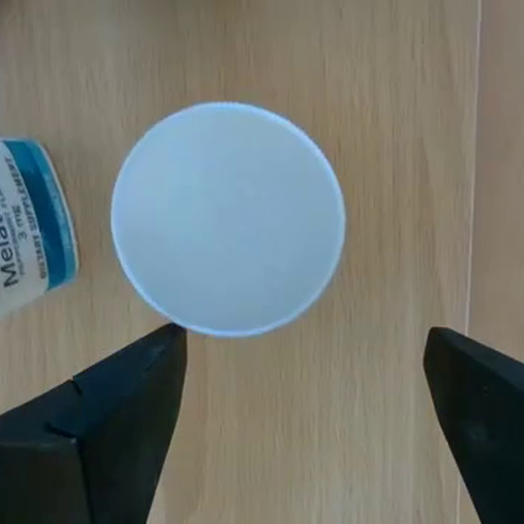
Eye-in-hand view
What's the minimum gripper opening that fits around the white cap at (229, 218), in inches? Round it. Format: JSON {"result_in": 2}
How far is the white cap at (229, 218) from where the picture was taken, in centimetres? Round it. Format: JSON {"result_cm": 10}
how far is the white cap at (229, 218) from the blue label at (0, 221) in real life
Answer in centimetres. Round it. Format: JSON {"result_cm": 7}
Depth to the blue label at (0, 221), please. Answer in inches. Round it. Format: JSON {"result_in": 5}
